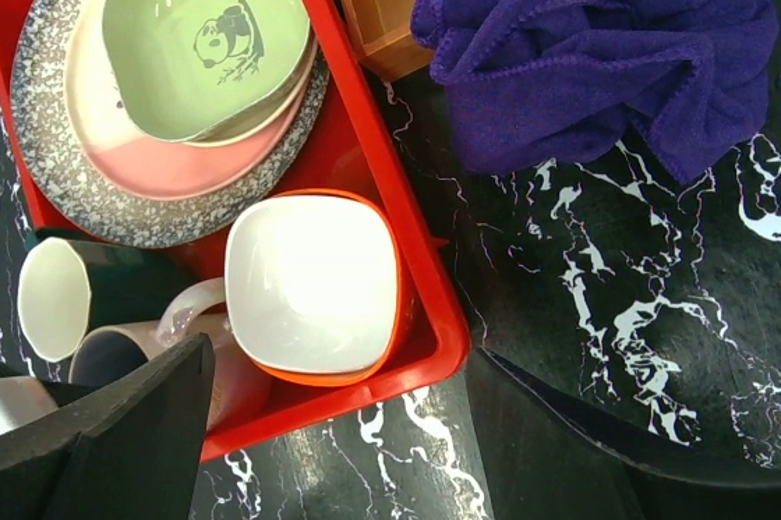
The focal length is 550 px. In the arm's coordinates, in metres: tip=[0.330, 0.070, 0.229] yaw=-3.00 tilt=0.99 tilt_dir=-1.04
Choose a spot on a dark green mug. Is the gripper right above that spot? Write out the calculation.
Dark green mug: pixel (81, 283)
Going straight down, the gripper lands at: (511, 320)
Offset right in the image ≈ -0.247 m
Offset up in the image ≈ 0.025 m
Image right, in the arm's axes = (cos(yaw), sin(yaw)) = (cos(-3.00), sin(-3.00)) = (-0.990, -0.141)
Image up, in the arm's axes = (-sin(yaw), cos(yaw)) = (0.141, -0.990)
Move = offset right · image right + offset up · image up = -0.247 · (-0.990, -0.141) + 0.025 · (0.141, -0.990) = (0.248, 0.010) m
Goal = tip + move = (0.330, 0.070) + (0.248, 0.010) = (0.578, 0.080) m
Length of the move = √(0.248² + 0.010²) = 0.248 m
Lined up (within 0.02 m)? 0.248 ≥ 0.02, so no
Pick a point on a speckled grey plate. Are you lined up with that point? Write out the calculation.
Speckled grey plate: pixel (106, 211)
Going straight down, the gripper lands at: (511, 320)
Offset right in the image ≈ -0.288 m
Offset up in the image ≈ 0.082 m
Image right, in the arm's axes = (cos(yaw), sin(yaw)) = (cos(-3.00), sin(-3.00)) = (-0.990, -0.141)
Image up, in the arm's axes = (-sin(yaw), cos(yaw)) = (0.141, -0.990)
Move = offset right · image right + offset up · image up = -0.288 · (-0.990, -0.141) + 0.082 · (0.141, -0.990) = (0.297, -0.041) m
Goal = tip + move = (0.330, 0.070) + (0.297, -0.041) = (0.627, 0.029) m
Length of the move = √(0.297² + (-0.041)²) = 0.300 m
Lined up (within 0.02 m)? 0.300 ≥ 0.02, so no
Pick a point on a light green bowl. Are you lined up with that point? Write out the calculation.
Light green bowl: pixel (205, 23)
Going straight down, the gripper lands at: (511, 320)
Offset right in the image ≈ -0.198 m
Offset up in the image ≈ 0.211 m
Image right, in the arm's axes = (cos(yaw), sin(yaw)) = (cos(-3.00), sin(-3.00)) = (-0.990, -0.141)
Image up, in the arm's axes = (-sin(yaw), cos(yaw)) = (0.141, -0.990)
Move = offset right · image right + offset up · image up = -0.198 · (-0.990, -0.141) + 0.211 · (0.141, -0.990) = (0.226, -0.181) m
Goal = tip + move = (0.330, 0.070) + (0.226, -0.181) = (0.556, -0.111) m
Length of the move = √(0.226² + (-0.181)²) = 0.290 m
Lined up (within 0.02 m)? 0.290 ≥ 0.02, so no
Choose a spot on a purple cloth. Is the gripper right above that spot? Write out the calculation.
Purple cloth: pixel (608, 39)
Going straight down, the gripper lands at: (511, 320)
Offset right in the image ≈ 0.062 m
Offset up in the image ≈ 0.129 m
Image right, in the arm's axes = (cos(yaw), sin(yaw)) = (cos(-3.00), sin(-3.00)) = (-0.990, -0.141)
Image up, in the arm's axes = (-sin(yaw), cos(yaw)) = (0.141, -0.990)
Move = offset right · image right + offset up · image up = 0.062 · (-0.990, -0.141) + 0.129 · (0.141, -0.990) = (-0.043, -0.136) m
Goal = tip + move = (0.330, 0.070) + (-0.043, -0.136) = (0.287, -0.066) m
Length of the move = √((-0.043)² + (-0.136)²) = 0.143 m
Lined up (within 0.02 m)? 0.143 ≥ 0.02, so no
